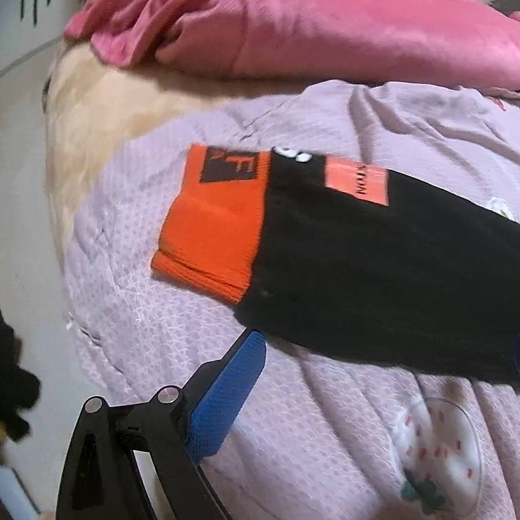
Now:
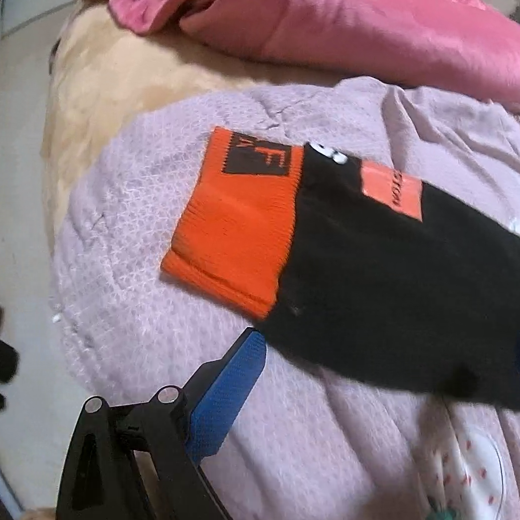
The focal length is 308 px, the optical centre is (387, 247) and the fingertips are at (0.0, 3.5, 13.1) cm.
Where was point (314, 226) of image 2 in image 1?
[283, 221]
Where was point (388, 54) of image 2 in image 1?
[351, 56]
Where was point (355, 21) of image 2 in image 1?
[313, 30]
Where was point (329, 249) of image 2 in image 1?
[296, 240]
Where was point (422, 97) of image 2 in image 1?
[388, 92]
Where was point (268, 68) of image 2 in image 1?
[242, 85]
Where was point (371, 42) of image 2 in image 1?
[332, 47]
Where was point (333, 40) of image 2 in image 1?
[295, 51]
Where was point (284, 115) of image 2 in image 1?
[256, 126]
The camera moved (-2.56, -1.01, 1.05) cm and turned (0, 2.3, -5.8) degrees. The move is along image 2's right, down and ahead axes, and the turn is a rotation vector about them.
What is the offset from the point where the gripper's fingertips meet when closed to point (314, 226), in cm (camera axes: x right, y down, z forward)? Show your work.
Same point in image 1: (283, 221)
Lens distortion: too large to triangulate
Depth ~ 14.3 cm
Right of the camera = (x - centre x) * depth / focal length = (314 - 387) * 14.3 / 308 = -3.4 cm
Down from the camera = (y - centre y) * depth / focal length = (226 - 247) * 14.3 / 308 = -1.0 cm
Offset = (right, down, depth) - fingertips = (-3.4, -1.0, 14.3) - (0.0, 3.5, 13.1) = (-3.4, -4.5, 1.2) cm
Between the fingers? no
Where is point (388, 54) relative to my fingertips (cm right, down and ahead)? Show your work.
Same point in image 1: (351, 56)
Lens distortion: too large to triangulate
Depth ~ 22.2 cm
Right of the camera ~ 0.1 cm
Down from the camera ~ -16.3 cm
Offset = (right, down, depth) - fingertips = (0.1, -16.3, 22.2) - (0.0, 3.5, 13.1) = (0.1, -19.8, 9.1) cm
Between the fingers? no
